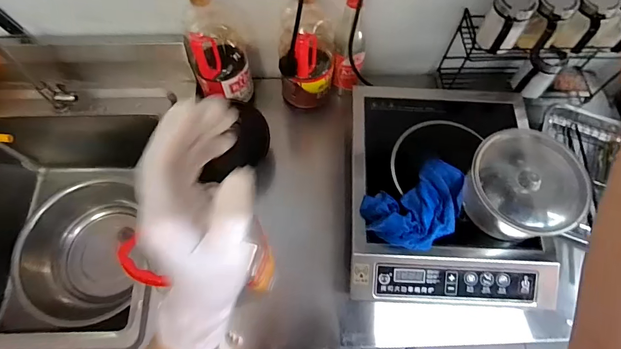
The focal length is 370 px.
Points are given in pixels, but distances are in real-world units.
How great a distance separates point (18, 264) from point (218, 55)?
723mm

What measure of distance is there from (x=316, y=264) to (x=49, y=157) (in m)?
0.842

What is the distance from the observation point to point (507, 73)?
33.91 inches

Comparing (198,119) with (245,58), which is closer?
(198,119)

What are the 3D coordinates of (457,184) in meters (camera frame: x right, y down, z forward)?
(0.259, 0.017, 0.650)

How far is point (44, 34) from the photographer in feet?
2.600

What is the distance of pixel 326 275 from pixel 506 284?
491mm

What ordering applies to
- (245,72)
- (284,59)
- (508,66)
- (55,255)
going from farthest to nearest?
(55,255), (508,66), (245,72), (284,59)

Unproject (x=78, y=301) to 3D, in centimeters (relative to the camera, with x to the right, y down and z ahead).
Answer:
(-63.3, 34.6, 100.9)

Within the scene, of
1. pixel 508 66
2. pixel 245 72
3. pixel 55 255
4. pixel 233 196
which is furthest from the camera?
pixel 55 255

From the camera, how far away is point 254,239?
511 mm

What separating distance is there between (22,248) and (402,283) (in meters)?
0.909

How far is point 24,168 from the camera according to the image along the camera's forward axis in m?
1.021

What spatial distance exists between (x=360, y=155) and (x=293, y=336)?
55.2 cm

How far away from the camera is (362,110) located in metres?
0.747

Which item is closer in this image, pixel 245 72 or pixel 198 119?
pixel 198 119

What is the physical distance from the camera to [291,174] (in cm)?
92.5

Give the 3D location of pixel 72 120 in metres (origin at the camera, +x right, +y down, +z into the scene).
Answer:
(-0.696, -0.157, 1.081)

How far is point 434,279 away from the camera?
24.90 inches

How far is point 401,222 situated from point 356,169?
0.467 ft

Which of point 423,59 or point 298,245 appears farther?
point 298,245

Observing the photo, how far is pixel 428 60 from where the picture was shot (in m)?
0.847

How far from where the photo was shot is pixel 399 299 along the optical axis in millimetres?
637
